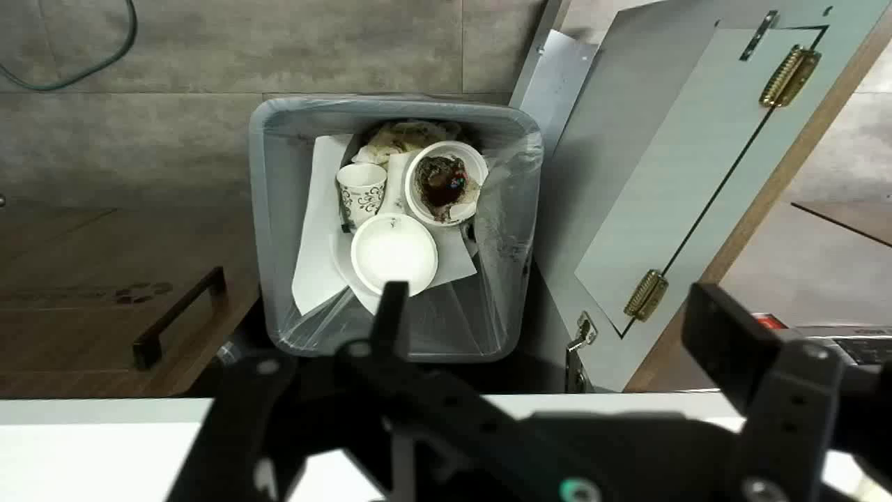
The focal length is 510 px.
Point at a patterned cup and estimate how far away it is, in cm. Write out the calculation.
Location: (360, 176)
Edges: (359, 163), (369, 217)
Size in pixels = √((369 − 359)² + (217 − 163)²) = 55 px
True size ≈ 10.0 cm
Distance from the camera = focal length × true size ÷ size in pixels = 510 × 10.0 ÷ 55 = 92.7 cm
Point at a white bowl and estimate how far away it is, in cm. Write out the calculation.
Location: (394, 246)
Edges: (350, 254), (437, 254)
Size in pixels = 437 − 350 = 87 px
True size ≈ 15.6 cm
Distance from the camera = focal length × true size ÷ size in pixels = 510 × 15.6 ÷ 87 = 91.4 cm
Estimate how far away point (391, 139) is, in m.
0.902
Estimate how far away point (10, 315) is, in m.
0.681
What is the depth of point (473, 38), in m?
1.149
